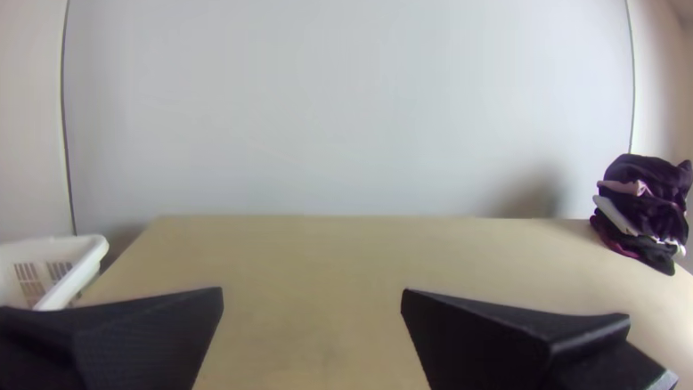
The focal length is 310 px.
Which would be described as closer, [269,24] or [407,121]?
[269,24]

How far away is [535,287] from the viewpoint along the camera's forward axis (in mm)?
353

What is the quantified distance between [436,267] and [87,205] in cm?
80.8

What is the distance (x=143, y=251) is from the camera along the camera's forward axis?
36.3 cm

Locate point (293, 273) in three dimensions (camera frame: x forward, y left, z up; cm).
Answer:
(35.6, 6.3, -9.4)

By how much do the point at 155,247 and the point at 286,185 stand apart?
32.7cm

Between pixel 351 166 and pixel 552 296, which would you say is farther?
pixel 351 166

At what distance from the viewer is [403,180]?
0.700m

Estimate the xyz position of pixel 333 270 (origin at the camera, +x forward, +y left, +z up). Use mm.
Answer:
(373, 15, -93)

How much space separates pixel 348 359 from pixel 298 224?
298 mm

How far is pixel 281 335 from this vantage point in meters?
0.252

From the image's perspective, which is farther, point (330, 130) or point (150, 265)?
point (330, 130)

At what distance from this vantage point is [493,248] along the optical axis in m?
0.464

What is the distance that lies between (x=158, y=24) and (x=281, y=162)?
0.427 metres

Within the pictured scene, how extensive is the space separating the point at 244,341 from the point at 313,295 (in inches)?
3.91

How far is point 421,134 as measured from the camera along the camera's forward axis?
0.675 meters

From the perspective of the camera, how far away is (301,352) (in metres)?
0.235

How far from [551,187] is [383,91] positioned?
1.964 feet

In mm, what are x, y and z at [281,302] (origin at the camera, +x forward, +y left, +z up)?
(300, 67, -111)

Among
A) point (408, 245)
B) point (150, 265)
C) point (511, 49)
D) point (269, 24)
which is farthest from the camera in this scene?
point (511, 49)

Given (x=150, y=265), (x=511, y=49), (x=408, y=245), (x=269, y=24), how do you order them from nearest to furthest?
1. (x=150, y=265)
2. (x=408, y=245)
3. (x=269, y=24)
4. (x=511, y=49)

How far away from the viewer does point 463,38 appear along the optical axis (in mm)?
621

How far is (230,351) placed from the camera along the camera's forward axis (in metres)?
0.223
